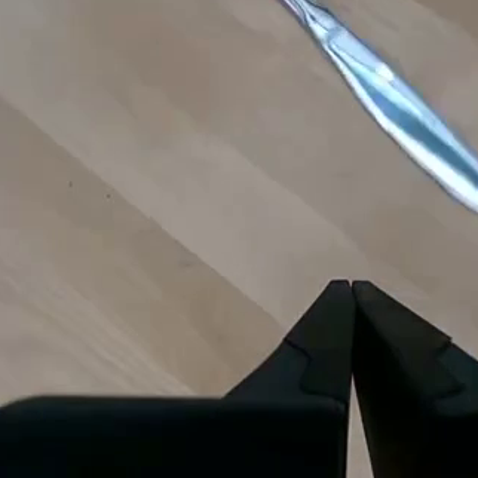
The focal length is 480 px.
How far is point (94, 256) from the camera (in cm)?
21.9
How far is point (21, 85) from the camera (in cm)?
23.0
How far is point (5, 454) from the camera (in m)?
0.035
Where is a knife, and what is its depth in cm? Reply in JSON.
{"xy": [404, 116], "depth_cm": 19.8}
